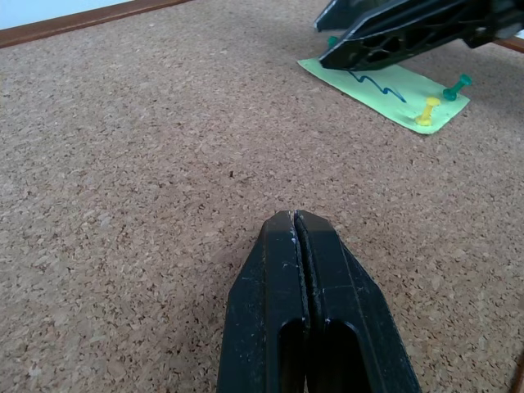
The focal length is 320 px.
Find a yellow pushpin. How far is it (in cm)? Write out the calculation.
Pixel: (424, 119)
Opposite edges: (421, 124), (433, 96)
Size in pixels = √((433 - 421)² + (124 - 96)²) = 30 px
True size ≈ 1.5 cm
Distance from the camera = focal length × true size / size in pixels = 320 × 1.5 / 30 = 16.0 cm
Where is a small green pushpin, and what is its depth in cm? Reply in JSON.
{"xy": [450, 93], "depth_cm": 16.9}
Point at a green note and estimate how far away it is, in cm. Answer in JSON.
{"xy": [412, 86], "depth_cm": 17.5}
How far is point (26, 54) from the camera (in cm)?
17.3
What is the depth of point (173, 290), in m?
0.094
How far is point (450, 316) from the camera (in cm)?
9.5
